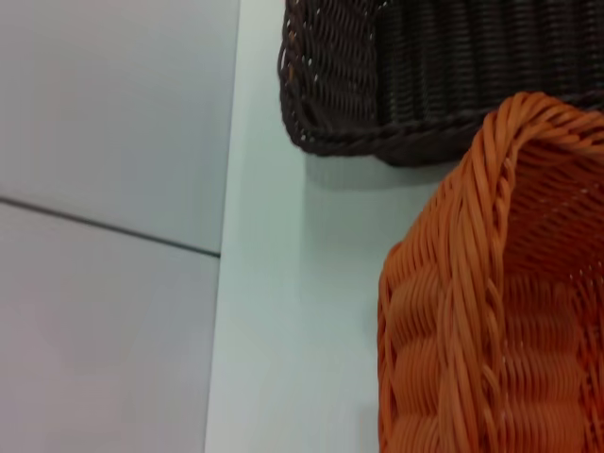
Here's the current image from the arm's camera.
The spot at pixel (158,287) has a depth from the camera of 44 centimetres.
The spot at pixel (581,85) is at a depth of 36 centimetres.
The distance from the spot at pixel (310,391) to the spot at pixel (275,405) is 3 centimetres.
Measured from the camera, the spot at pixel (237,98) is 53 centimetres away.
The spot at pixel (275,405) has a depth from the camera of 45 centimetres.
